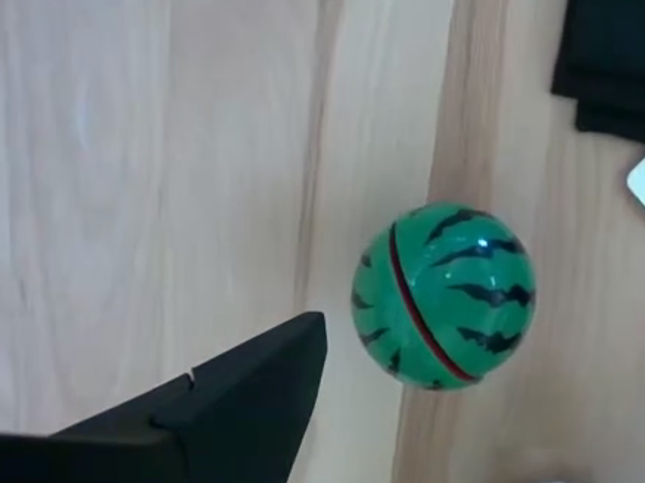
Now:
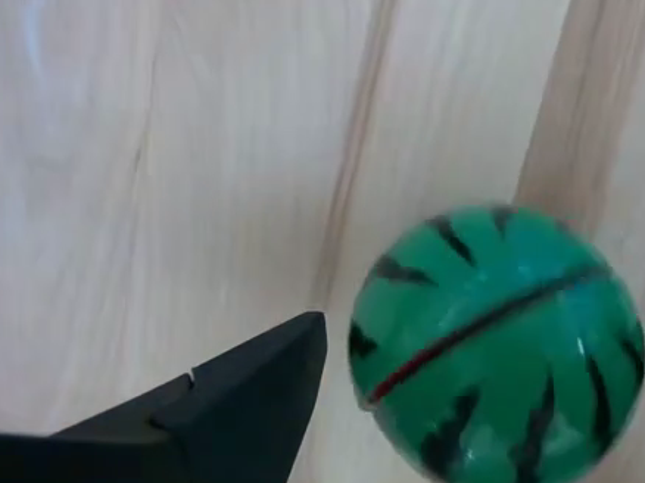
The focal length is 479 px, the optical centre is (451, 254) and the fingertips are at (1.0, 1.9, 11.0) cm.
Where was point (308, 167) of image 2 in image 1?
[281, 184]
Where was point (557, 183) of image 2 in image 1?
[457, 178]
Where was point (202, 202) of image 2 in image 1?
[209, 219]
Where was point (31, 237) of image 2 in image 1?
[87, 262]
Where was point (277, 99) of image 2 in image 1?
[253, 139]
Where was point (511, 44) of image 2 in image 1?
[411, 85]
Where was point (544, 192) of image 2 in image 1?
[449, 185]
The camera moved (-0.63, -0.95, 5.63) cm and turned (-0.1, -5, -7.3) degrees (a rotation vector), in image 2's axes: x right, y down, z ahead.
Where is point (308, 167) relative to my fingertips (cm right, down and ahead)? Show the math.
Match in image 1: (281, 184)
Lens distortion: small
Corrected for the turn = (281, 184) rotated by (0.1, 5, 7.3) degrees = (337, 167)
Disparity in x = 337 - 308 = 29 px
Pixels from centre = 337 - 451 = -114 px
Depth = (focal length * move right - pixels from centre * move ahead) / disparity = (479 * (-0.63) - (-114) * 5.63) / 29 = (-301.77 - (-641.82)) / 29 = 340.05 / 29 = 11.7 cm
Right of the camera = (x - centre x) * depth / focal length = (308 - 451) * 11.7 / 479 = -3.5 cm
Down from the camera = (y - centre y) * depth / focal length = (167 - 254) * 11.7 / 479 = -2.1 cm
Offset = (right, down, depth) - fingertips = (-3.5, -2.1, 11.7) - (1.0, 1.9, 11.0) = (-4.5, -4.0, 0.7) cm
Between the fingers? no
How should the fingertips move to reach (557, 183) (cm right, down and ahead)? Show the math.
Match in image 1: (457, 178)
Lens distortion: small
Corrected for the turn = (457, 178) rotated by (0.1, 5, 7.3) degrees = (509, 181)
Disparity in x = 509 - 557 = -48 px
Pixels from centre = 509 - 451 = 58 px
Depth = (focal length * move right - pixels from centre * move ahead) / disparity = (479 * (-0.63) - 58 * 5.63) / (-48) = (-301.77 - 326.54) / (-48) = -628.31 / (-48) = 13.1 cm
Right of the camera = (x - centre x) * depth / focal length = (557 - 451) * 13.1 / 479 = 2.9 cm
Down from the camera = (y - centre y) * depth / focal length = (183 - 254) * 13.1 / 479 = -1.9 cm
Offset = (right, down, depth) - fingertips = (2.9, -1.9, 13.1) - (1.0, 1.9, 11.0) = (1.9, -3.8, 2.1) cm
Between the fingers? no
